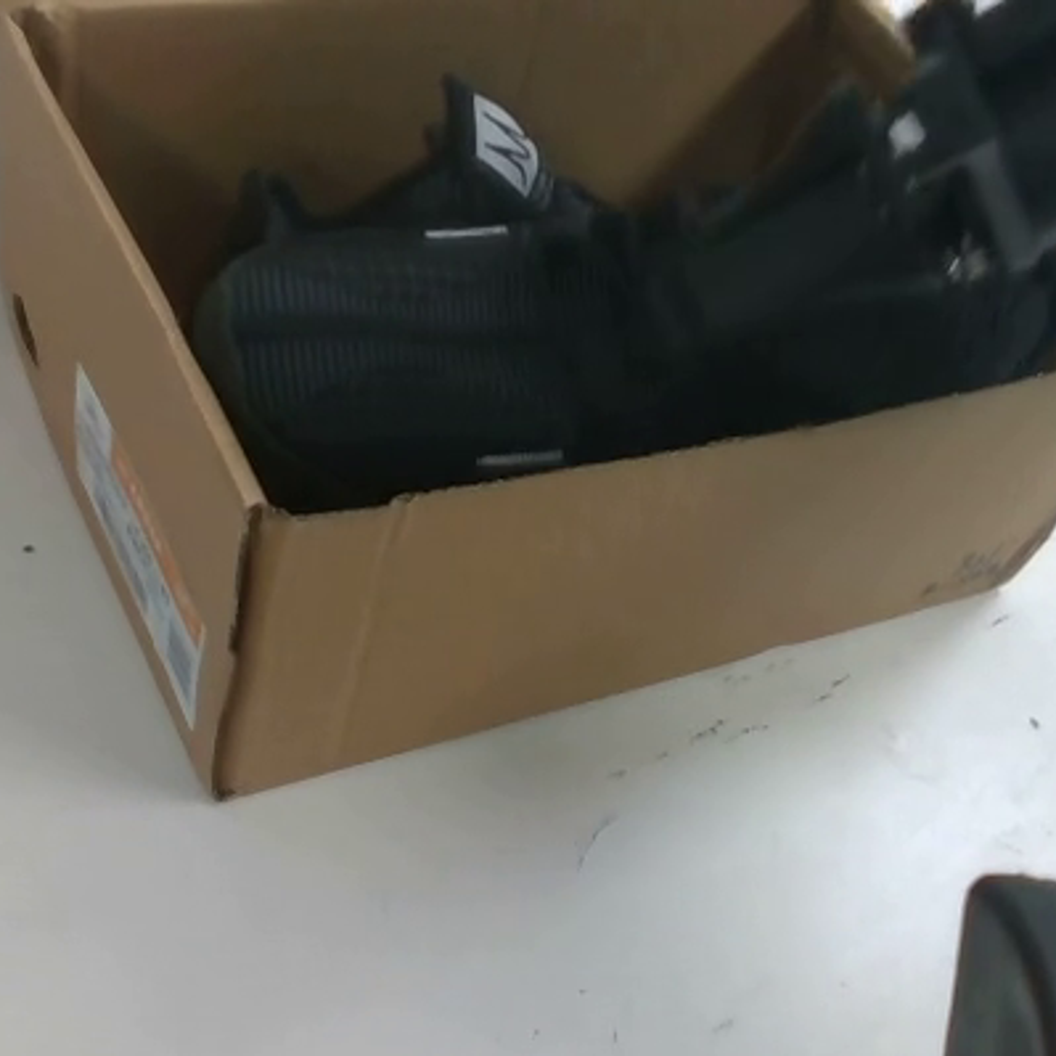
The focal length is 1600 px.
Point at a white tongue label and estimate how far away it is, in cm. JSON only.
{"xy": [506, 146], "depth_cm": 51.5}
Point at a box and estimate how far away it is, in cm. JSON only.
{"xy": [353, 636], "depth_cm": 43.0}
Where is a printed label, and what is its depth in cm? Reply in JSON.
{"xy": [107, 475], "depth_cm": 48.9}
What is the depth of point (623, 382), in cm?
46.0
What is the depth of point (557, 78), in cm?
58.7
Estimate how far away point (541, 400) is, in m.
0.454
